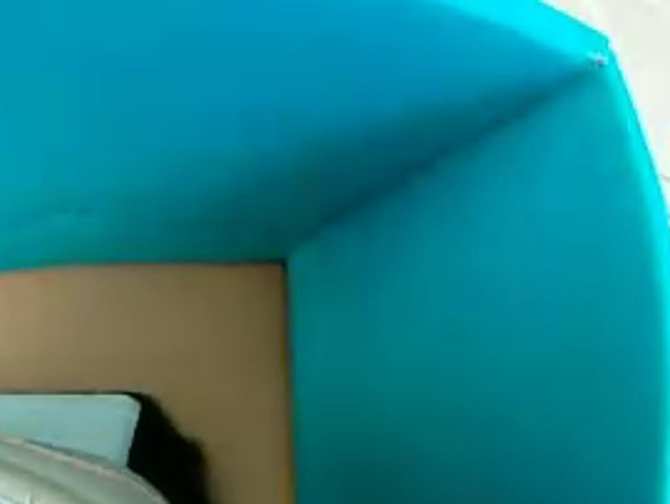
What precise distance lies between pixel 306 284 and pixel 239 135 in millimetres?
84

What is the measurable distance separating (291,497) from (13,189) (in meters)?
0.13

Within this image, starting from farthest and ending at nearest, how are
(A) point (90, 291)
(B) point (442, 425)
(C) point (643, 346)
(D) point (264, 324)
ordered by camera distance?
(D) point (264, 324), (A) point (90, 291), (B) point (442, 425), (C) point (643, 346)

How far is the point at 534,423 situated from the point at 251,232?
8.8 cm

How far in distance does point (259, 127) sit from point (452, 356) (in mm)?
54

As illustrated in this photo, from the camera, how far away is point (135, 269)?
0.16 metres

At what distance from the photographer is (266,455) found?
0.538 feet

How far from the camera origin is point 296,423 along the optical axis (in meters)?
0.17

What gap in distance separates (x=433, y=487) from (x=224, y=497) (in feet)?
0.28

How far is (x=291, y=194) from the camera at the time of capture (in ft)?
0.37

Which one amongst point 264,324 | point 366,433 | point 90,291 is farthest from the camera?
point 264,324

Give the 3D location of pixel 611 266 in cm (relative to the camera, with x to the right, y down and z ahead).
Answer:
(3.9, 0.0, 6.5)

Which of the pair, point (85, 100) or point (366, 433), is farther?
point (366, 433)

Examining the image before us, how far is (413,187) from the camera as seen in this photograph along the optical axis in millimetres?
109

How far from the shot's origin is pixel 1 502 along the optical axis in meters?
0.06

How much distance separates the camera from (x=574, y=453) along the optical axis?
2.71 inches

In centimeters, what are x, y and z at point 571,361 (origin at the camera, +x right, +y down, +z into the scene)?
(3.6, 1.4, 7.1)

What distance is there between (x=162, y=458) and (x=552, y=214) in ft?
0.44

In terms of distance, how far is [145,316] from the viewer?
0.512ft

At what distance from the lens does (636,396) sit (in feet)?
0.20

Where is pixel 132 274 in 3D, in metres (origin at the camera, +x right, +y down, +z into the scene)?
(-0.064, 0.006, 0.157)

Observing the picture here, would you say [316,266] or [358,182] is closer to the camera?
[358,182]
